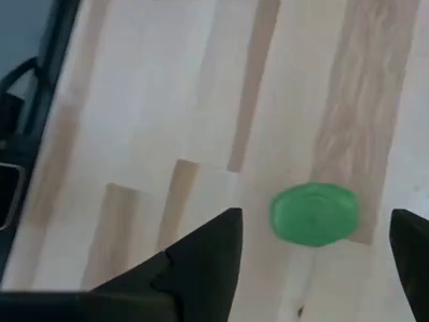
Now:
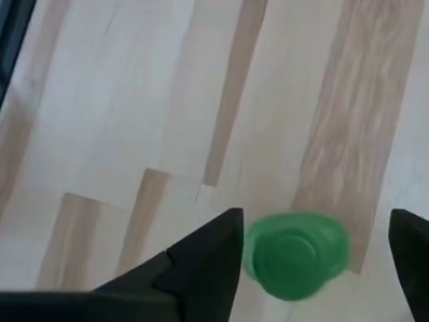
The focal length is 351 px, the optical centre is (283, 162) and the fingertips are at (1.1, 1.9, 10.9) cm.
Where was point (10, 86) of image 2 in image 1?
[56, 94]
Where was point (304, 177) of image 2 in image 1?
[318, 159]
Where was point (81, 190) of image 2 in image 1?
[122, 181]
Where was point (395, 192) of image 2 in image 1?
[399, 170]
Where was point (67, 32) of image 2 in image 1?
[104, 44]
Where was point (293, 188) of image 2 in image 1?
[308, 169]
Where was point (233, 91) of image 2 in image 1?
[251, 88]
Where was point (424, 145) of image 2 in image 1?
[423, 128]
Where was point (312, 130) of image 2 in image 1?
[323, 118]
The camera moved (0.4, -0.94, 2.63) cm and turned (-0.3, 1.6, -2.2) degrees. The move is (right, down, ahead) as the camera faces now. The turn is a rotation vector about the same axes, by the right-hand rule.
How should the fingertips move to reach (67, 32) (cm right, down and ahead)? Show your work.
Same point in image 1: (104, 44)
Lens distortion: small
With the camera's turn undone = (104, 44) rotated by (0.3, -1.6, 2.2) degrees = (96, 33)
Disparity in x = 96 − 67 = 29 px
Pixels from centre = 96 − 283 = -187 px
Depth = (focal length × move right − pixels from centre × move ahead) / disparity = (351 × 0.4 − (-187) × 2.63) / 29 = (140.4 − (-491.81)) / 29 = 632.21 / 29 = 21.8 cm
Right of the camera ≈ -13.6 cm
Down from the camera ≈ -8.1 cm
Offset = (right, down, depth) − fingertips = (-13.6, -8.1, 21.8) − (1.1, 1.9, 10.9) = (-14.7, -10.0, 10.9) cm
Would closing now pinch that exact spot? no
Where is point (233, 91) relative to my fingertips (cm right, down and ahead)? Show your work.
Same point in image 1: (251, 88)
Lens distortion: small, but there's too little parallax to triangulate reliably
Depth by eye ≈ 20.4 cm
Right of the camera = (x − centre x) × depth / focal length = (233 − 283) × 20.4 / 351 = -2.9 cm
Down from the camera = (y − centre y) × depth / focal length = (91 − 162) × 20.4 / 351 = -4.1 cm
Offset = (right, down, depth) − fingertips = (-2.9, -4.1, 20.4) − (1.1, 1.9, 10.9) = (-4.0, -6.0, 9.5) cm
Would closing now pinch that exact spot? no
